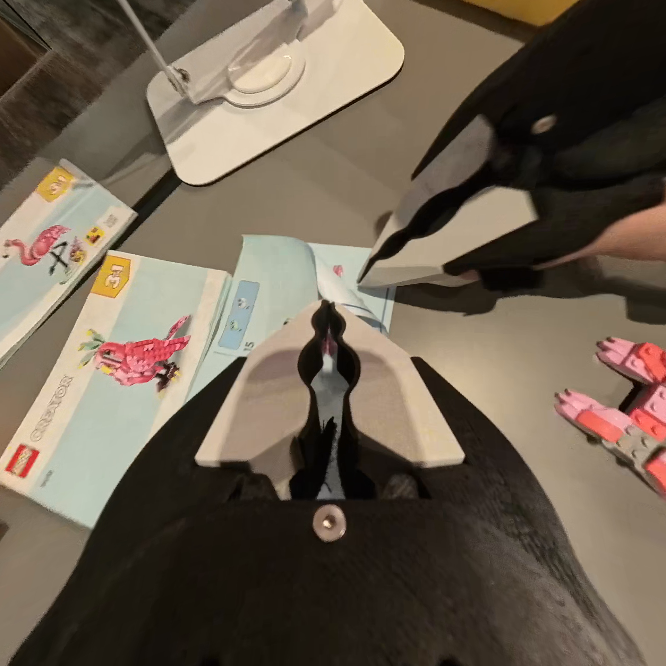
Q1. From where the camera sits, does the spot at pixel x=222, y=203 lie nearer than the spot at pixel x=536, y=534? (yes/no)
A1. No.

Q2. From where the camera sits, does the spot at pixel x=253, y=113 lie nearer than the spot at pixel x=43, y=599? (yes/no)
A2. No.

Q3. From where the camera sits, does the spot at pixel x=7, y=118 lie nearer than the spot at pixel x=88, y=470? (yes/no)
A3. No.

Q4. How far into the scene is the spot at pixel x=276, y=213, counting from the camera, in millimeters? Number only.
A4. 228

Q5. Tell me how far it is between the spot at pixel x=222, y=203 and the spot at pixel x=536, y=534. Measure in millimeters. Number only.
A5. 274

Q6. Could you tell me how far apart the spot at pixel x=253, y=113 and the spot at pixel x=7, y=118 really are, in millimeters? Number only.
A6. 2417

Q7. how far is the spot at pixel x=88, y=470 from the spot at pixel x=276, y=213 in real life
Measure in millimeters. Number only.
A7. 236

